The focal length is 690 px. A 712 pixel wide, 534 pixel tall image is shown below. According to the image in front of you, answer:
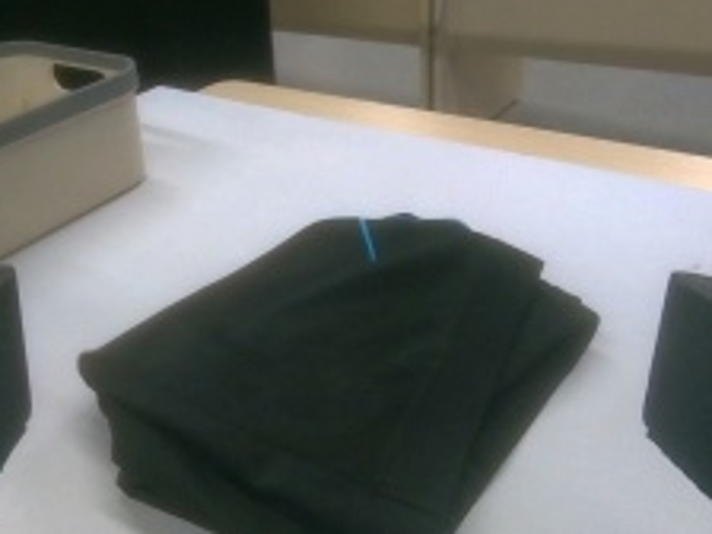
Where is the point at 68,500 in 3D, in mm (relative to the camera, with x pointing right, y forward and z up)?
(-117, 271, -95)

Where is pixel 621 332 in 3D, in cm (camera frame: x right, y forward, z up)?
(12.7, 35.4, -3.1)

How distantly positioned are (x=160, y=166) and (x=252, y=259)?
0.558 ft

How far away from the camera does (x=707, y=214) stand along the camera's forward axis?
1.455ft

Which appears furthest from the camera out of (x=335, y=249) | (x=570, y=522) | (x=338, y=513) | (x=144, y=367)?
(x=335, y=249)

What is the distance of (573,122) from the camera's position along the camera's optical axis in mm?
2360

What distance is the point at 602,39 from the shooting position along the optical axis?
162.3cm

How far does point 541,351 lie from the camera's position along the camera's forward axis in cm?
31.6

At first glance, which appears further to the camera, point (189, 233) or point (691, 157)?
point (691, 157)

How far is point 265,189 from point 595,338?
0.253 metres

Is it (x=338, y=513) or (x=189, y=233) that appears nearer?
(x=338, y=513)

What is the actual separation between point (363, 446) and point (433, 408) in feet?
0.121

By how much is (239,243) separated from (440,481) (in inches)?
9.16

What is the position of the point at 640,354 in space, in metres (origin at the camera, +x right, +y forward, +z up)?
(0.130, 0.341, -0.040)

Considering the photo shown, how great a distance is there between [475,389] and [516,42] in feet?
5.215

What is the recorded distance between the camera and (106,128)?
465mm

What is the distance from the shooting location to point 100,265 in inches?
16.61

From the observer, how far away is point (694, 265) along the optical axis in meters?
0.399

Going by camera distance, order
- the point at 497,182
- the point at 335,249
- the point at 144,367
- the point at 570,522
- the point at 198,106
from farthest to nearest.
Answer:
the point at 198,106
the point at 497,182
the point at 335,249
the point at 144,367
the point at 570,522

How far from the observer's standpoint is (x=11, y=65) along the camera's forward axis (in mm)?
566

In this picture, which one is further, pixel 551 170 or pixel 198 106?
pixel 198 106

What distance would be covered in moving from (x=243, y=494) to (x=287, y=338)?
85mm

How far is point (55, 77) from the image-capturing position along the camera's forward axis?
55.6 centimetres
